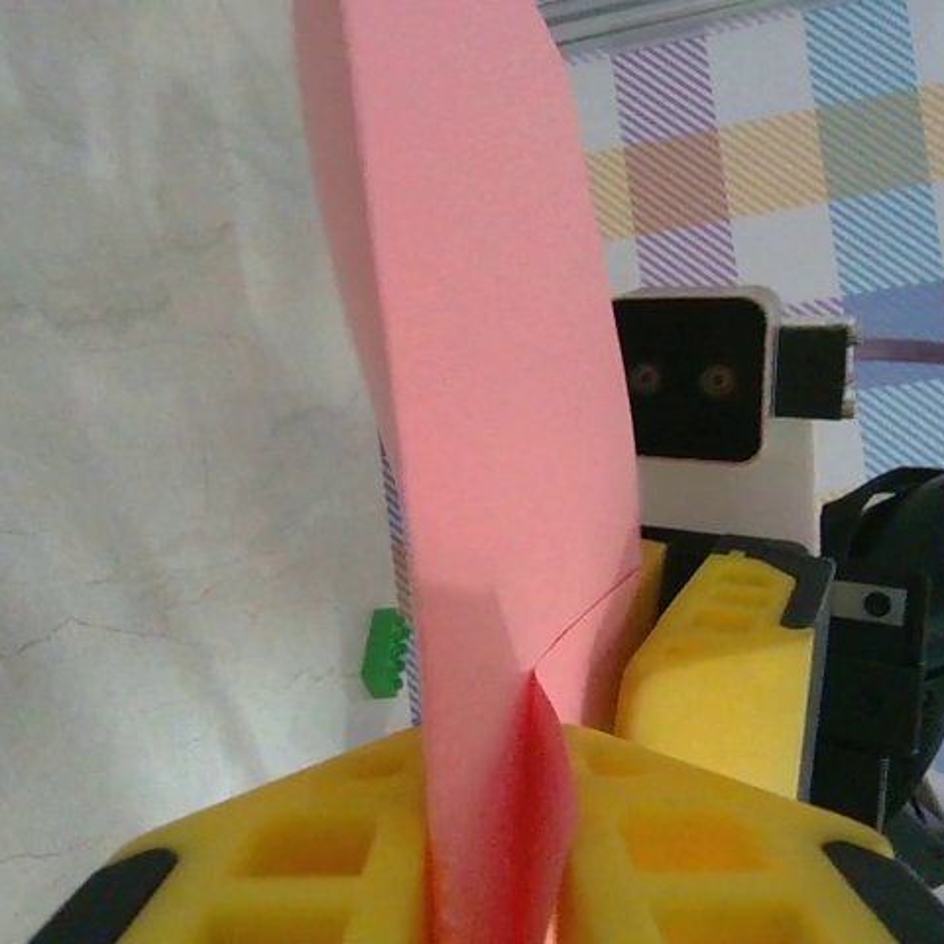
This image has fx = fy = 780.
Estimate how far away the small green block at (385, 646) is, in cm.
60.7
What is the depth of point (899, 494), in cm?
25.8
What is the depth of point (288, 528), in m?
0.494
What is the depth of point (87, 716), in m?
0.298
